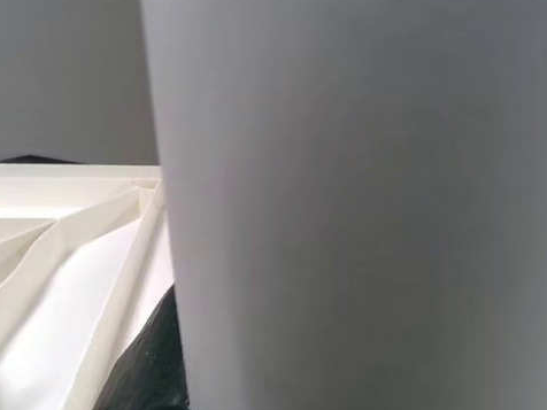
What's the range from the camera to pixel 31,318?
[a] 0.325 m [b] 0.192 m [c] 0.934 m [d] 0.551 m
[a] 0.325 m
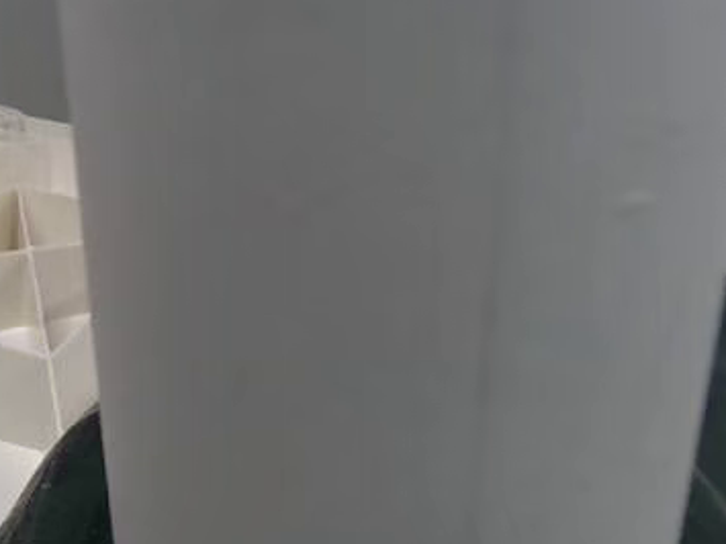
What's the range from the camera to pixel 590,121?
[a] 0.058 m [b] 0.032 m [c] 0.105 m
[a] 0.058 m
